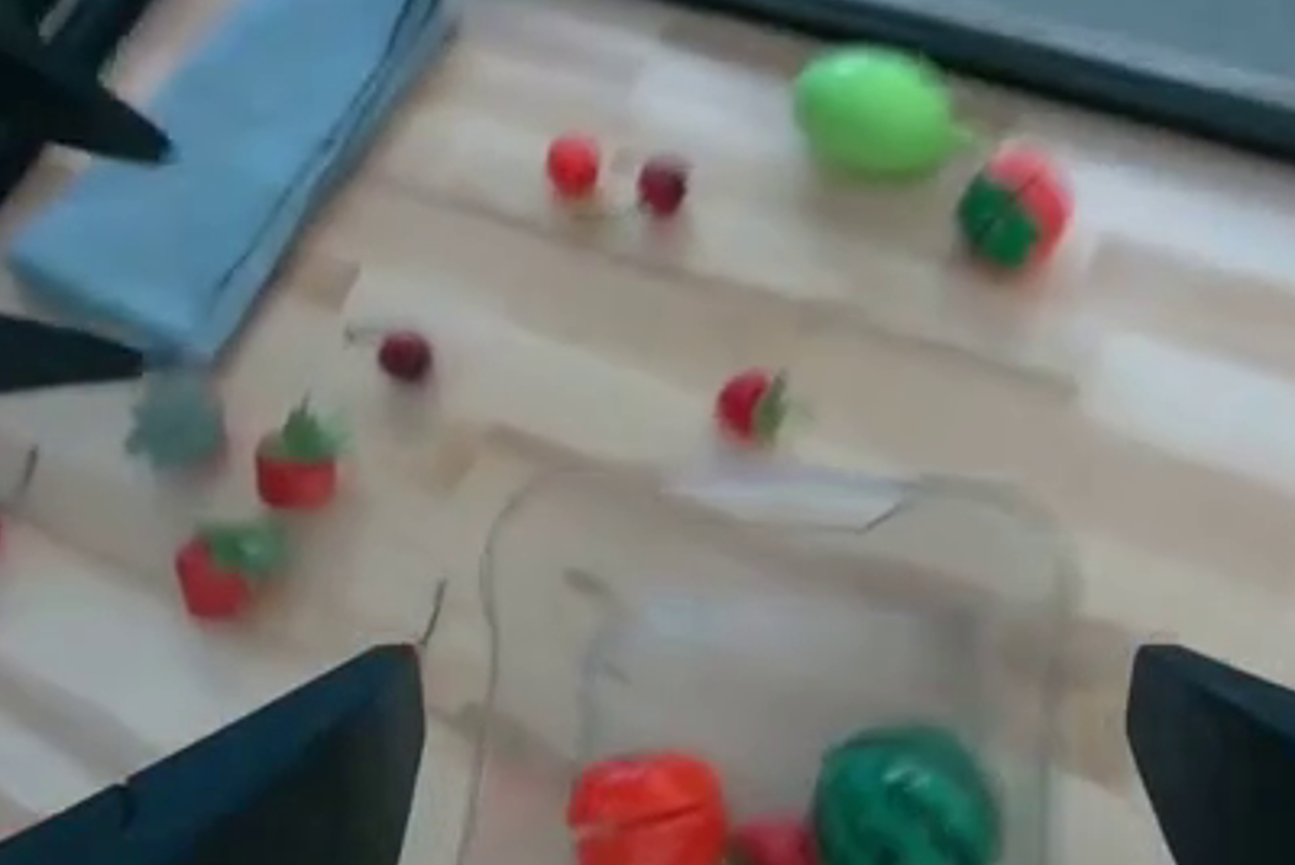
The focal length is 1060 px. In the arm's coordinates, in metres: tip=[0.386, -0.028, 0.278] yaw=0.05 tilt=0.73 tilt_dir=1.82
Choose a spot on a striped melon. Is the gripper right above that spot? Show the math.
Striped melon: at (908, 814)
Going straight down, the gripper lands at: (872, 826)
Error right in the picture ≈ 0.011 m
Error up in the picture ≈ 0.003 m
Picture right, in the arm's axes = (cos(yaw), sin(yaw)) = (cos(0.05), sin(0.05)) = (0.999, 0.050)
Picture up, in the arm's axes = (-sin(yaw), cos(yaw)) = (-0.050, 0.999)
Move = error right × picture right + error up × picture up = 0.011 × (0.999, 0.050) + 0.003 × (-0.050, 0.999) = (0.011, 0.004) m
Target = tip + move = (0.386, -0.028) + (0.011, 0.004) = (0.397, -0.024) m
Distance to move = √(0.011² + 0.004²) = 0.012 m
Lined up (within 0.02 m)? 0.012 < 0.02, so yes
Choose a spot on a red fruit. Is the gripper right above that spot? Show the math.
Red fruit: at (645, 818)
Going straight down, the gripper lands at: (872, 826)
Error right in the picture ≈ -0.071 m
Error up in the picture ≈ 0.004 m
Picture right, in the arm's axes = (cos(yaw), sin(yaw)) = (cos(0.05), sin(0.05)) = (0.999, 0.050)
Picture up, in the arm's axes = (-sin(yaw), cos(yaw)) = (-0.050, 0.999)
Move = error right × picture right + error up × picture up = -0.071 × (0.999, 0.050) + 0.004 × (-0.050, 0.999) = (-0.071, 0.000) m
Target = tip + move = (0.386, -0.028) + (-0.071, 0.000) = (0.315, -0.028) m
Distance to move = √((-0.071)² + 0.000²) = 0.071 m
Lined up (within 0.02 m)? 0.071 ≥ 0.02, so no
